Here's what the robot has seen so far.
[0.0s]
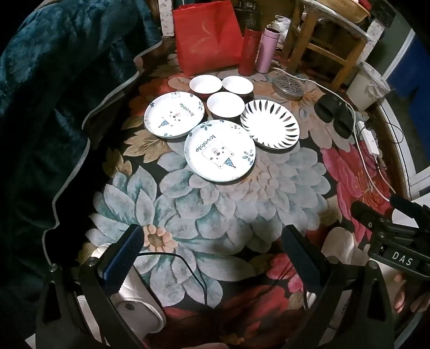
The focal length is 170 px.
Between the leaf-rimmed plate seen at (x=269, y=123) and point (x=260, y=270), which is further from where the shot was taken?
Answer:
The leaf-rimmed plate seen at (x=269, y=123).
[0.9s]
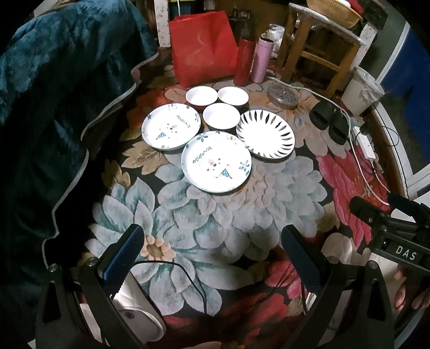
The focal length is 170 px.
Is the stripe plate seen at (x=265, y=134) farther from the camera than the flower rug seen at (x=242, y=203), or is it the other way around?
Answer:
The stripe plate.
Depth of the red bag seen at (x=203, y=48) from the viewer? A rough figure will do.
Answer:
44 cm.
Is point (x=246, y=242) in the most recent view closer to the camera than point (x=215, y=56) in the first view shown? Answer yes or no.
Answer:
Yes.
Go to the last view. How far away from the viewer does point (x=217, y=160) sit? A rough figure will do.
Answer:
46 cm.
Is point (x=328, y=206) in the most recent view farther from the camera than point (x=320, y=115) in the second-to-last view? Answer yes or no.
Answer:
No.
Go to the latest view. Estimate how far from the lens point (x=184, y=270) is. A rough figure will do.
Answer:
35 cm.
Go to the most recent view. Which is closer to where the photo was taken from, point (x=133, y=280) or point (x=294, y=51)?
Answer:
Point (x=133, y=280).
